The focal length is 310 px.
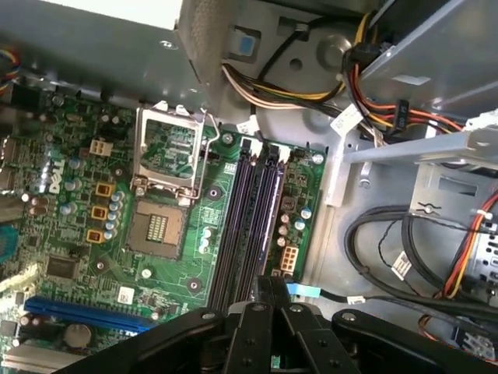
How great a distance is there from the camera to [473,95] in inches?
7.37

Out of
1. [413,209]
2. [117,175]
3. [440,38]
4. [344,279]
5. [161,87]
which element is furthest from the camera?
[344,279]

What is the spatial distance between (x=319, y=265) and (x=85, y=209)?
0.193 m

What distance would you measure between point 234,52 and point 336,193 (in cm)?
13.8

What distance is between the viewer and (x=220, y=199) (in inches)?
9.43

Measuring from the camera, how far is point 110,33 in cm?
11.1

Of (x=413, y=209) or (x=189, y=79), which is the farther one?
(x=413, y=209)

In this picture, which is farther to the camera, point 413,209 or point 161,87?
point 413,209

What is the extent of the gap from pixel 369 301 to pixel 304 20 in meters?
0.236

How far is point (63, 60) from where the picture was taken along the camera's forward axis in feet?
0.543

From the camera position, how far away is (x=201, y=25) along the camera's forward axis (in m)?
0.125

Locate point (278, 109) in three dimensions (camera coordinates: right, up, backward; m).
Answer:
(0.023, 0.065, -0.245)

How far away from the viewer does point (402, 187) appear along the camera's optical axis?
0.838ft

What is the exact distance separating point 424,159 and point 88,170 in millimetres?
232

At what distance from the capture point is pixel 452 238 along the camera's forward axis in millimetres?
257

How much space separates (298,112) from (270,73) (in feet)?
0.124

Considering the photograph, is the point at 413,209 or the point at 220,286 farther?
the point at 220,286

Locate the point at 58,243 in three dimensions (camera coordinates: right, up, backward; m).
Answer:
(-0.149, -0.041, -0.237)

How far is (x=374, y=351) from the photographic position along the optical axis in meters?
0.097

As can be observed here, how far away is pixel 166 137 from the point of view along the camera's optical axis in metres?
0.235

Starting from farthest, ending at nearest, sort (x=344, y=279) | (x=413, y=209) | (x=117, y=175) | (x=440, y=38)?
(x=344, y=279) > (x=117, y=175) > (x=413, y=209) > (x=440, y=38)

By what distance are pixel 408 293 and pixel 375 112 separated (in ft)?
0.465

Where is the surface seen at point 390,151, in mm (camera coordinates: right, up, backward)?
(77, 21, -167)
